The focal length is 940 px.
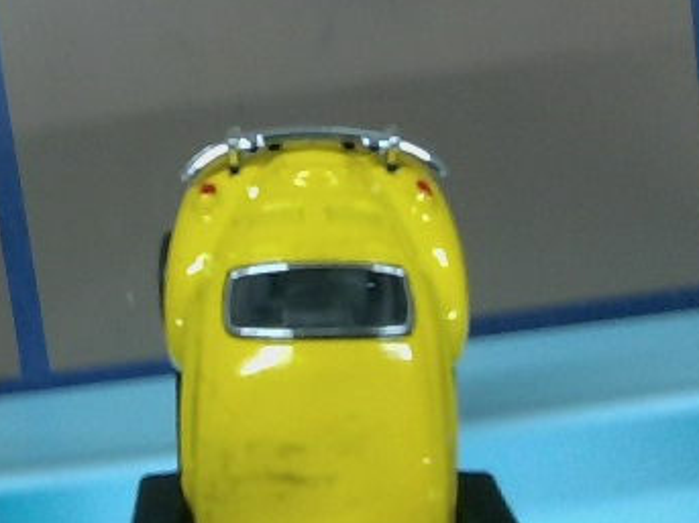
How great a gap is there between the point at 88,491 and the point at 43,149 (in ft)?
0.393

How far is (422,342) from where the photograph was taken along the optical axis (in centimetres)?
13.9

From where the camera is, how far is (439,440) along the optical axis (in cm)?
14.0

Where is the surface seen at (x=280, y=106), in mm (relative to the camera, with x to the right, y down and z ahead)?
(-23, -52, 313)

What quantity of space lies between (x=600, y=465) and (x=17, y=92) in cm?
23.4

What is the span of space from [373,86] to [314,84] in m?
0.020

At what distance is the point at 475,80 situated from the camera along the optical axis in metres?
0.316

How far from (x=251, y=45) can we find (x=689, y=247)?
0.162 metres

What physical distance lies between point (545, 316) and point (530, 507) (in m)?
0.065

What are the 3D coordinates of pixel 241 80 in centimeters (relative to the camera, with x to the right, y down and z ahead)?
(-3.6, -6.1, 31.0)

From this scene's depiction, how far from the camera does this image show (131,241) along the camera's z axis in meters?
0.316

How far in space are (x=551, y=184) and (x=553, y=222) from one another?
0.51 inches

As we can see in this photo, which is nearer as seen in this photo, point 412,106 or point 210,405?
point 210,405

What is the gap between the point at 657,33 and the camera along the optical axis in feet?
1.041

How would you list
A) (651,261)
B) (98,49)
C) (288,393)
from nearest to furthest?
1. (288,393)
2. (98,49)
3. (651,261)

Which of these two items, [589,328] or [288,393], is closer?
[288,393]

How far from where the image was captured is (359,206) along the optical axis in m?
0.147

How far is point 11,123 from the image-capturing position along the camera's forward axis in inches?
12.10

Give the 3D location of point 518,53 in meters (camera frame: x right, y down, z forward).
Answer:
(0.056, -0.069, 0.315)

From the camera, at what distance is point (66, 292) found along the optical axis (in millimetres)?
317

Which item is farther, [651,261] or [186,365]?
[651,261]

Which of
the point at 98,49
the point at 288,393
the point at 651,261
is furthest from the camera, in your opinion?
the point at 651,261

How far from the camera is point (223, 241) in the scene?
14.6 centimetres
